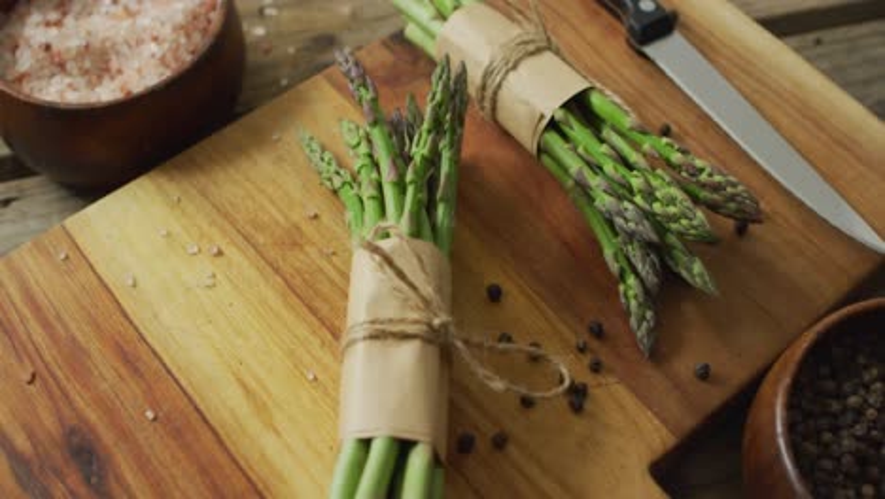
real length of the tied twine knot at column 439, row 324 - 87 mm
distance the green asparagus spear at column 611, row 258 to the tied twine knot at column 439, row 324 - 81 mm
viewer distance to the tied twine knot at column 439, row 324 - 545 mm
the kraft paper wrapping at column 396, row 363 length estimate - 69 mm
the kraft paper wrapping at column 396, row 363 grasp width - 36 mm
